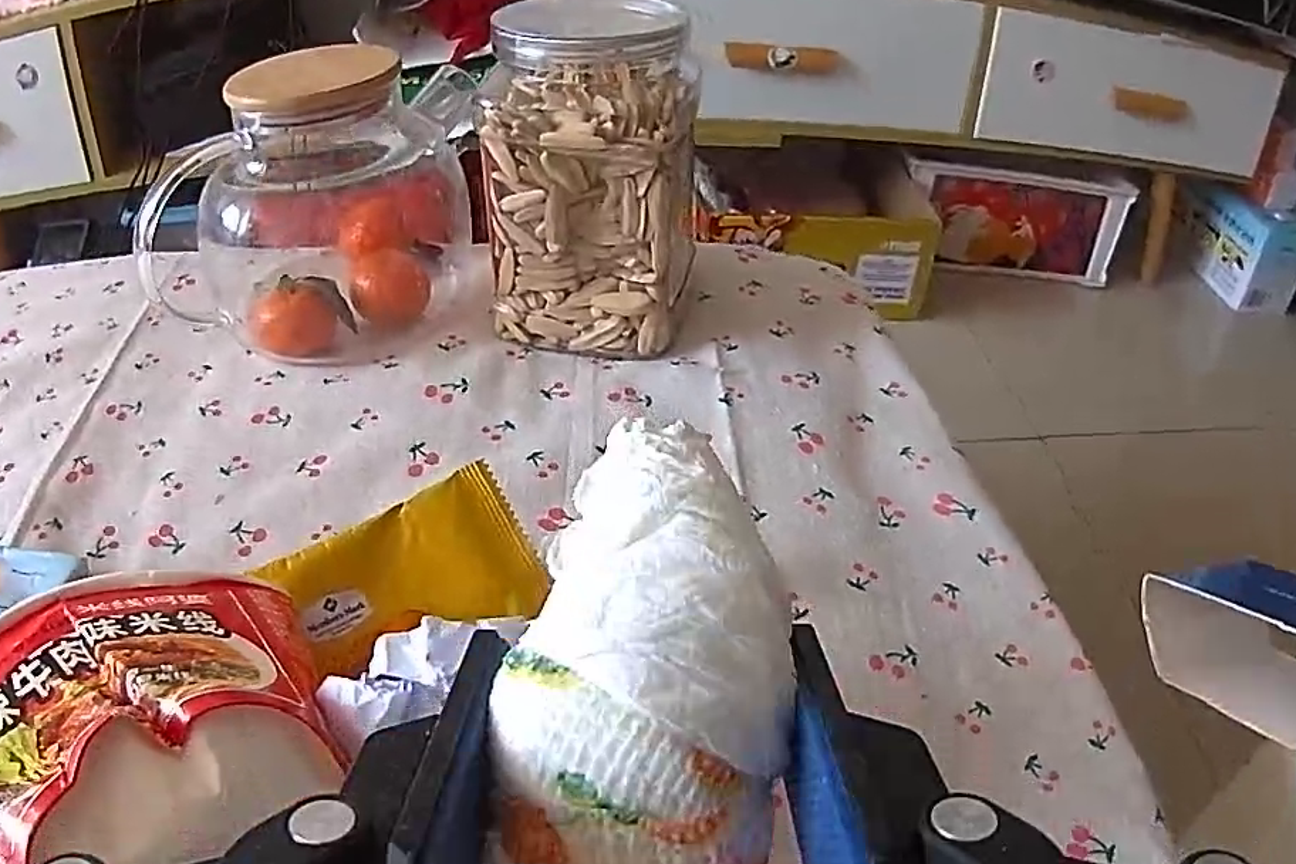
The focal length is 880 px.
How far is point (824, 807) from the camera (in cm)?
8.6
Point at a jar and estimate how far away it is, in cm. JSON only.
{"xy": [593, 88], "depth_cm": 32.8}
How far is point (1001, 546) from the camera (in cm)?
32.8
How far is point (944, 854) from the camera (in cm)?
7.1
